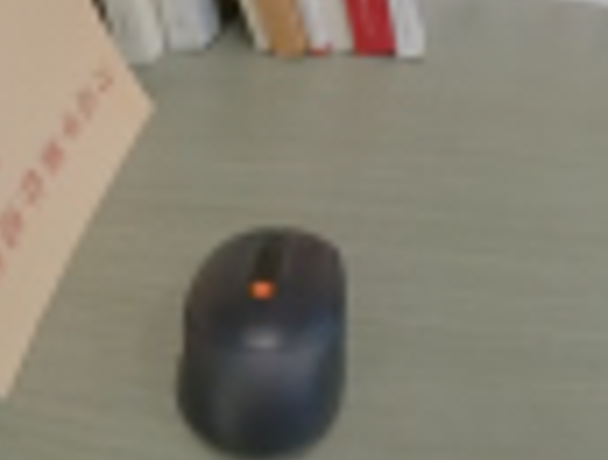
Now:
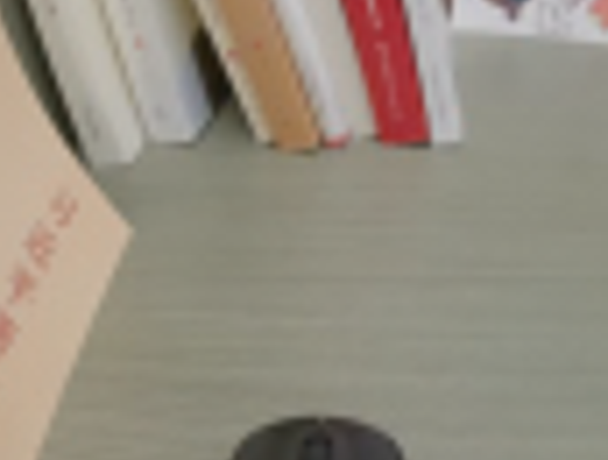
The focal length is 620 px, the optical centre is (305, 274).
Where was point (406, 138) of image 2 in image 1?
[376, 49]
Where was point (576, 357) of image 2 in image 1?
[496, 203]
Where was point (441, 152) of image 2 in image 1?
[405, 63]
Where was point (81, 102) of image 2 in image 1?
[117, 9]
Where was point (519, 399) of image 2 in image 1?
[448, 226]
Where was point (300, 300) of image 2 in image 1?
[283, 154]
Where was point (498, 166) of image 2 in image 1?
[449, 75]
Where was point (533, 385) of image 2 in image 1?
[460, 218]
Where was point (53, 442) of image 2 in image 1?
[83, 247]
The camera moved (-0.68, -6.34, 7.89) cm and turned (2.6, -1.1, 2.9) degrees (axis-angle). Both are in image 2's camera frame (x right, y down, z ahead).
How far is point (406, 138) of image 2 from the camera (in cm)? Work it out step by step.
Match in image 1: (376, 49)
Lens distortion: too large to triangulate
Estimated depth ≈ 33.8 cm
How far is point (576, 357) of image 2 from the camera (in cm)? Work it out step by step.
Match in image 1: (496, 203)
Lens distortion: too large to triangulate
Estimated depth ≈ 24.2 cm
